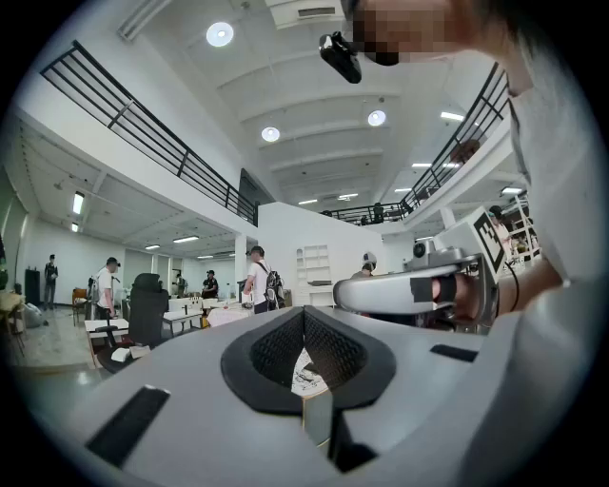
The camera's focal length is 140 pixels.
the spot at (386, 170) depth value: 6.17 m
depth of the spot at (304, 284): 3.94 m
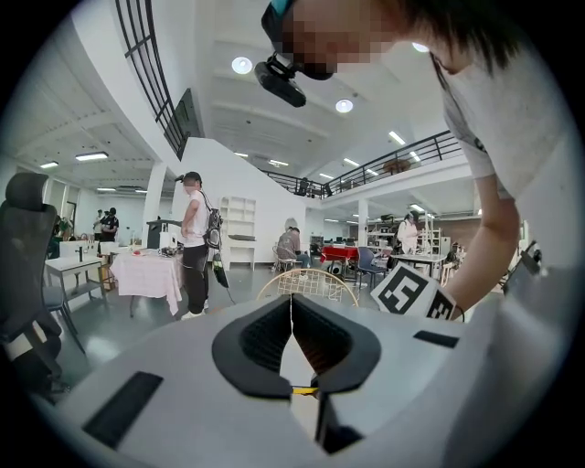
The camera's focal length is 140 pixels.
the spot at (190, 186) depth value: 1.22 m
depth of the spot at (342, 272): 3.23 m
